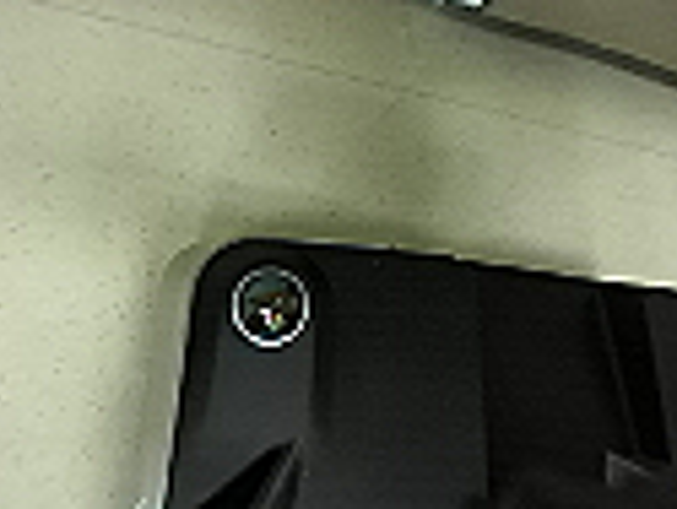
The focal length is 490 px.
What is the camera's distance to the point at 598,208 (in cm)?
83.8

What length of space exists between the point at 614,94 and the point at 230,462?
36.73 inches

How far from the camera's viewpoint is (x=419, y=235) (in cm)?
71.8

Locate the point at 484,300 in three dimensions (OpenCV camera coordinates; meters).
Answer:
(0.136, 0.043, 0.448)

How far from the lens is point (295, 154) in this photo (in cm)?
68.3

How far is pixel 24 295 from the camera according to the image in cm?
56.9

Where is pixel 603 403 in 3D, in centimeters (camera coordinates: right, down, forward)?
(25.2, 14.2, 44.9)

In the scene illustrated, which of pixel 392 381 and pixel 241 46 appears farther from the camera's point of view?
pixel 241 46

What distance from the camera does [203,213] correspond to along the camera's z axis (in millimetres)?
633

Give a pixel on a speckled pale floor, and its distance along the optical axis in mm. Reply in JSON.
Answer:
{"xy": [121, 165], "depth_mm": 619}

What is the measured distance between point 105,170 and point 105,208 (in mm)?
47

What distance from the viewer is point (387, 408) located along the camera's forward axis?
354 millimetres

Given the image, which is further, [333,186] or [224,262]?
[333,186]

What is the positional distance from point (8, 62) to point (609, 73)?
0.95 m

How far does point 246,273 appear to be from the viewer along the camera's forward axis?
34.1cm

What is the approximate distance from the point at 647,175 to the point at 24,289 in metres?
1.00

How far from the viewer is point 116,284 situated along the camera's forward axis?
59.3cm

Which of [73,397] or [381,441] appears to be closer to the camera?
[381,441]
